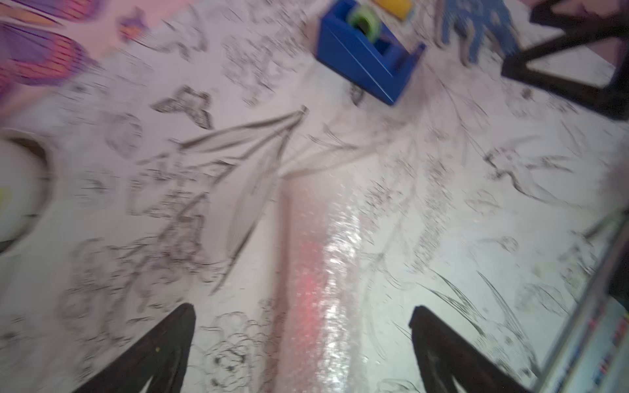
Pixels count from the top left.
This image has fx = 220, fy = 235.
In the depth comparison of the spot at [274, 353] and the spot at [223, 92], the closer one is the spot at [274, 353].
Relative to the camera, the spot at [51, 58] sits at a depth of 12.9in.
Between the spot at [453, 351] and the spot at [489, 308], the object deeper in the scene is the spot at [489, 308].
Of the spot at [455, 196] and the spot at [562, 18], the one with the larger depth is the spot at [455, 196].
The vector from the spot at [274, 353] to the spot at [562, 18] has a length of 16.9in.
